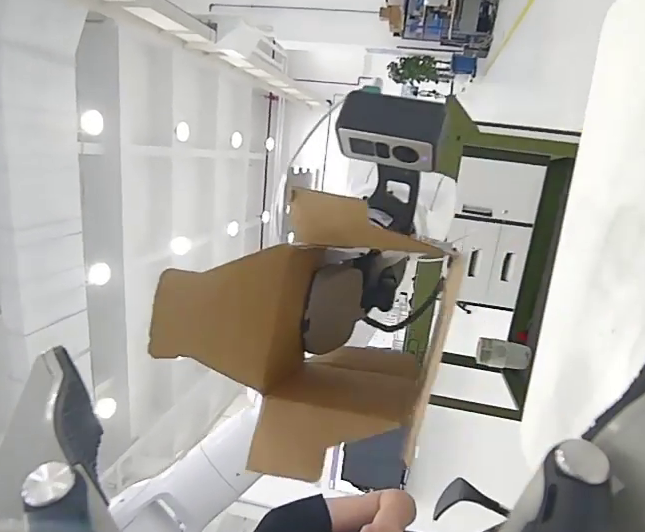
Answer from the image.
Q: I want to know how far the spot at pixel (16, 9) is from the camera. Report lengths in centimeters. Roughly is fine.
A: It's 405 centimetres away.
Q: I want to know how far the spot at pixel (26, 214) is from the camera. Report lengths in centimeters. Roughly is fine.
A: It's 419 centimetres away.
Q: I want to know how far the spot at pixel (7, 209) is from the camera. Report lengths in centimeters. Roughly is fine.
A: It's 408 centimetres away.
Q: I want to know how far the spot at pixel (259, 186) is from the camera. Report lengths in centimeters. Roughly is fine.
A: It's 776 centimetres away.
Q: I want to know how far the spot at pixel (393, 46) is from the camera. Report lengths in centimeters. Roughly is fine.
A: It's 587 centimetres away.
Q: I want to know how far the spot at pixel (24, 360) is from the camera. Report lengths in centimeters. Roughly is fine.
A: It's 414 centimetres away.
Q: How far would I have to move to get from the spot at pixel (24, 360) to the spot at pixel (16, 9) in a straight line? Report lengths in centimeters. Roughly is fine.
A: Just about 294 centimetres.
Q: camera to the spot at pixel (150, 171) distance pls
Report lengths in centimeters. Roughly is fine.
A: Its depth is about 552 centimetres.
